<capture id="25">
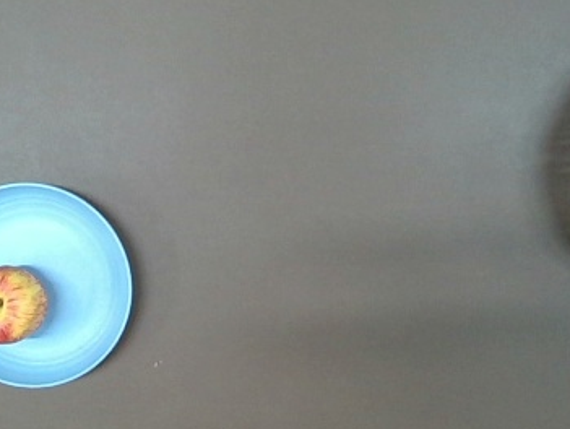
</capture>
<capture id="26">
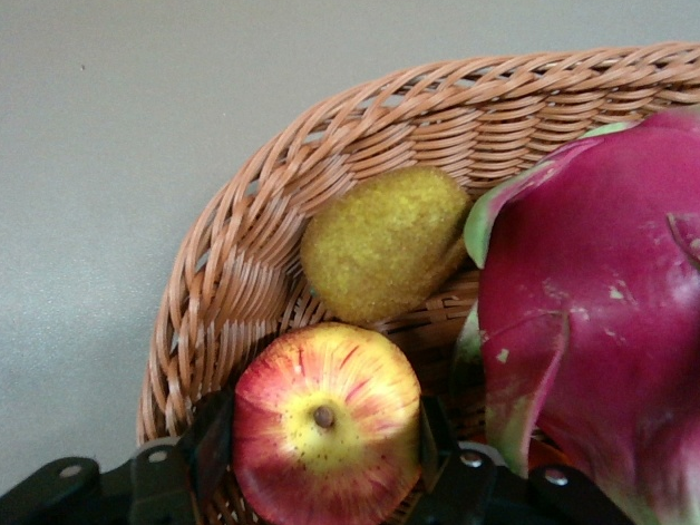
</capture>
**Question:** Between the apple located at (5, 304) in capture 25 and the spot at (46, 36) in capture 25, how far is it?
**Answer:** 25.6 cm

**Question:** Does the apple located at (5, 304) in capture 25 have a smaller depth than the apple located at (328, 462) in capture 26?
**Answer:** no

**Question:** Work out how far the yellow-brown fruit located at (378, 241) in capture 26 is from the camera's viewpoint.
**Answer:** 14.5 cm

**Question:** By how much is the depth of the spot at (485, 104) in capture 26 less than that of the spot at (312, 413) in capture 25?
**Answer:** 47.4 cm

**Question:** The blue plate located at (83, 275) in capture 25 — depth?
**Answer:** 59.5 cm

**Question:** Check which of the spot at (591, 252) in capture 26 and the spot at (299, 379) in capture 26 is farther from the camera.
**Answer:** the spot at (299, 379) in capture 26

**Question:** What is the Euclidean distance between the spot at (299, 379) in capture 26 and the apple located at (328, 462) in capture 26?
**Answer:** 2.7 cm

